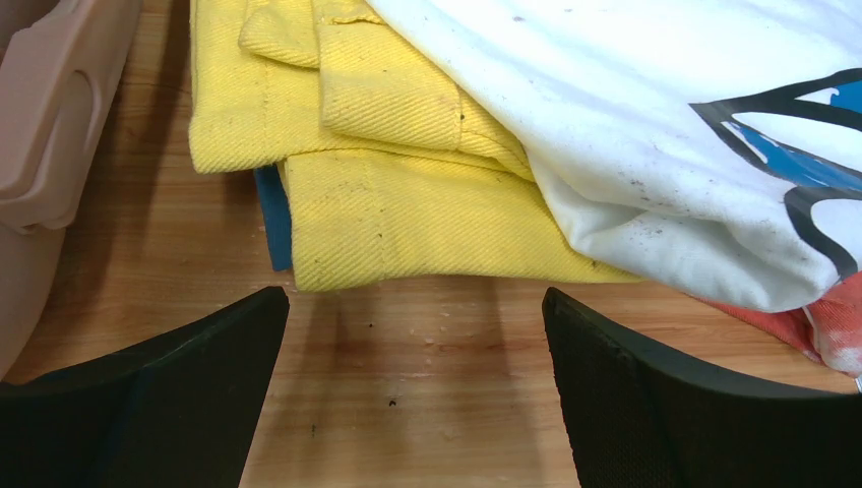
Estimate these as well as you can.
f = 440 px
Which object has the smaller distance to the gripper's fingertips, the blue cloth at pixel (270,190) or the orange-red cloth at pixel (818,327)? blue cloth
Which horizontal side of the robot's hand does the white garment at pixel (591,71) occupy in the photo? right
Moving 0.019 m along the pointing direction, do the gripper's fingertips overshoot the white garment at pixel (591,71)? nope
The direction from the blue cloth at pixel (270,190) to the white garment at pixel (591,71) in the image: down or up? up
